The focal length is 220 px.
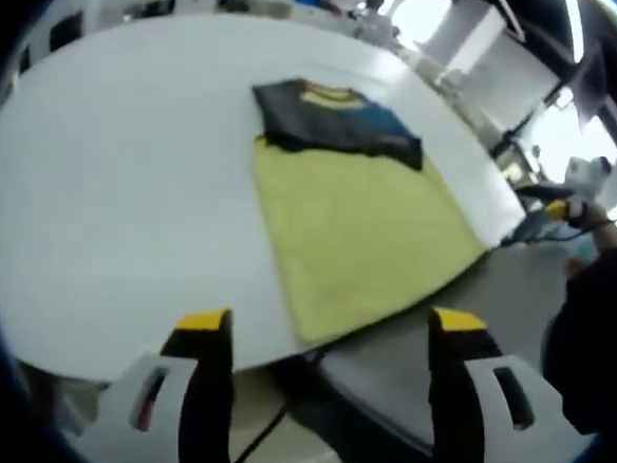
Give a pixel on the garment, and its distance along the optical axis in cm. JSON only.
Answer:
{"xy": [336, 118], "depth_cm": 35.5}

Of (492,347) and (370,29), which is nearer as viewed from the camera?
(492,347)

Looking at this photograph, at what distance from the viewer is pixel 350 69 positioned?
54.1cm

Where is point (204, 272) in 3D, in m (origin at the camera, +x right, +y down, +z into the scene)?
(-0.094, 0.037, 0.184)

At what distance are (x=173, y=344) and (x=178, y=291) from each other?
0.352 feet

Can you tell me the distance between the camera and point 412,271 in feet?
0.847

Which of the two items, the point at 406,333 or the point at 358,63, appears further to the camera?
the point at 358,63

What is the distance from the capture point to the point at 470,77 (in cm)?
278.5

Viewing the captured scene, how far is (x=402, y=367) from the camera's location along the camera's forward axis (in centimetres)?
19.2

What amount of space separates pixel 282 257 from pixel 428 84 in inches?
165.65

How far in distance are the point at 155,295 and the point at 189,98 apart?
0.293 m

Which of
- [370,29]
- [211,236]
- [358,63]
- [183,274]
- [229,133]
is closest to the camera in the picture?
[183,274]

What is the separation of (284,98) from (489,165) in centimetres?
75.7

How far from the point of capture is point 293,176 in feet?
0.871

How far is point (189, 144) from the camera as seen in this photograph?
239 millimetres

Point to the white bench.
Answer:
[119,182]

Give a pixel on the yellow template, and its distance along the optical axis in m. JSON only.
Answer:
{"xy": [357, 235], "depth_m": 0.256}

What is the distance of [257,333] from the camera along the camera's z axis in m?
0.175

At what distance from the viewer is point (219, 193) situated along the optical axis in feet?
0.735

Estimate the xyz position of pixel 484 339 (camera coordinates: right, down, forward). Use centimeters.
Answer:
(7.2, 4.8, 6.5)
